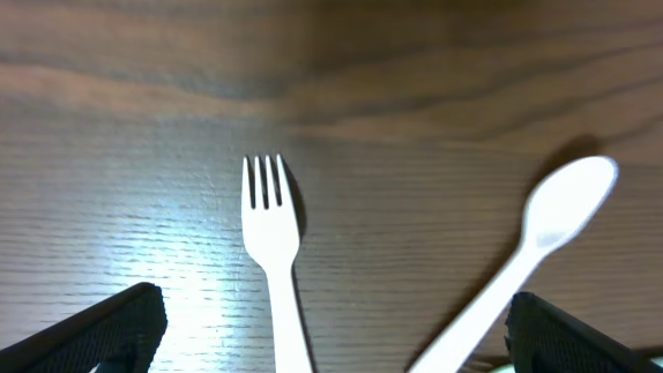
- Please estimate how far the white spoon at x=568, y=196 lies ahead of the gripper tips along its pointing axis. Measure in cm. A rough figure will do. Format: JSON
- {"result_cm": 10}
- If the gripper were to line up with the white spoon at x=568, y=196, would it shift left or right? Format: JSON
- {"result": "right"}
